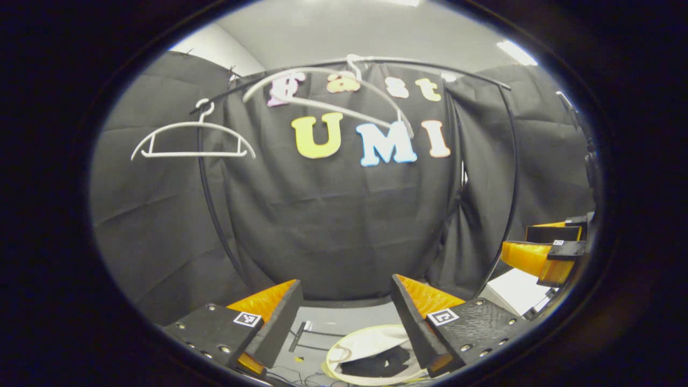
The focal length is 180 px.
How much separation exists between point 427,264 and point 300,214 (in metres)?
1.14

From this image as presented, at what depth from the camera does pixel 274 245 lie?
1.05 metres

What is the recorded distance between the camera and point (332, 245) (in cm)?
108.4

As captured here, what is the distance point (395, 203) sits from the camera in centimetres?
108.8

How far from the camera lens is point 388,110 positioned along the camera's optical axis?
3.358 feet

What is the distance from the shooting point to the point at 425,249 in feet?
3.83

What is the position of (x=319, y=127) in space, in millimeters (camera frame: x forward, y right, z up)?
(1013, -155, 495)

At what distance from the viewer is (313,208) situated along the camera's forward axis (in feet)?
3.46

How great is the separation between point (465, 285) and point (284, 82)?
7.514ft

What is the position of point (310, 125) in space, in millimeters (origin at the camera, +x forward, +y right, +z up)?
(999, -213, 506)

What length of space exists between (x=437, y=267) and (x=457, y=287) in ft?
0.99

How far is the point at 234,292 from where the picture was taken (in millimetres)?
795

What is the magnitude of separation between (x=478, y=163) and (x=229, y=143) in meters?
1.74

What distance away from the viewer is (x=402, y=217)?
1.10 meters

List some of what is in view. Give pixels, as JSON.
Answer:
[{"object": "hamper", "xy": [371, 338]}]
